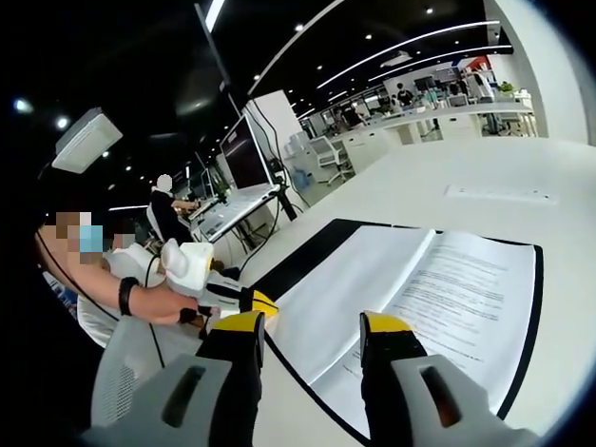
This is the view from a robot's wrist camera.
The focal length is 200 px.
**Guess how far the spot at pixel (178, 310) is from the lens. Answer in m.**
It's 0.246 meters away.

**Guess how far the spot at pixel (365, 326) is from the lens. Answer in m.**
It's 0.087 meters away.

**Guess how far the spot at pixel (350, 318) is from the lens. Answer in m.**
It's 0.233 meters away.

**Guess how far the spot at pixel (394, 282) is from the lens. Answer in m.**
It's 0.241 meters away.

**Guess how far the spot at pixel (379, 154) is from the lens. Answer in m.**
It's 2.412 meters away.

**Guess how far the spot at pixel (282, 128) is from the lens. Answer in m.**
It's 4.351 meters away.

